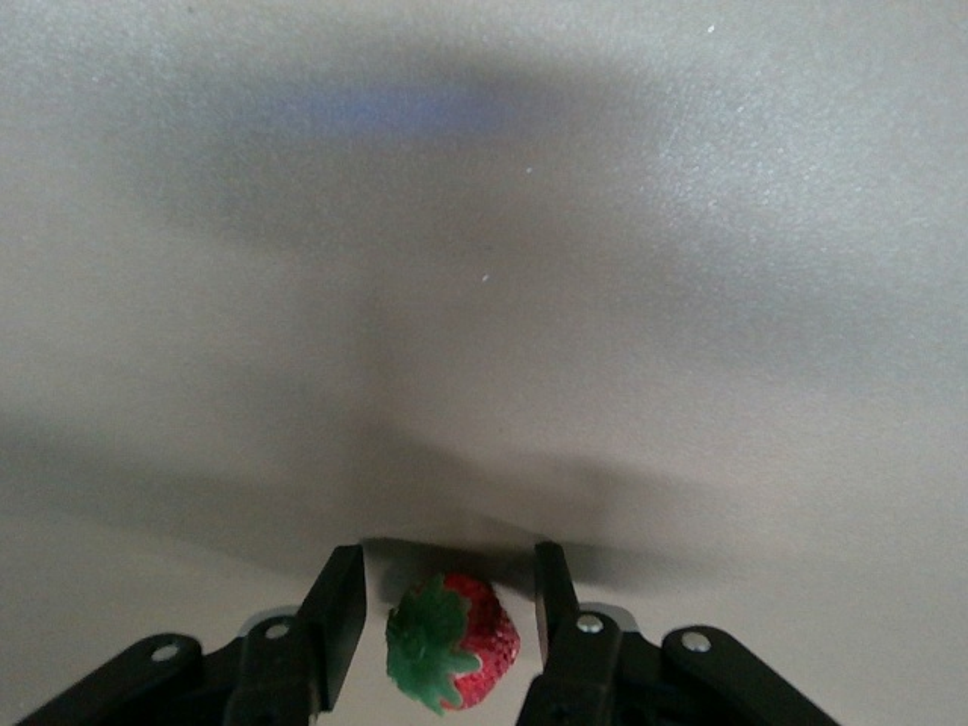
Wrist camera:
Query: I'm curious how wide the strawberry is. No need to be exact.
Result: About 31 mm.
